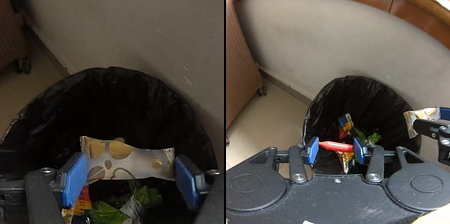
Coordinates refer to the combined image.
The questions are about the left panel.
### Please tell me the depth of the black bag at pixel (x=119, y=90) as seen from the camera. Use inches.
About 15.5 inches

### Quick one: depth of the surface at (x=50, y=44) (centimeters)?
About 82.6 centimeters

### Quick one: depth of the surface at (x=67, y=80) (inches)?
About 14.7 inches

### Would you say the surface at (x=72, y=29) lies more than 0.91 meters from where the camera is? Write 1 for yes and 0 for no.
0

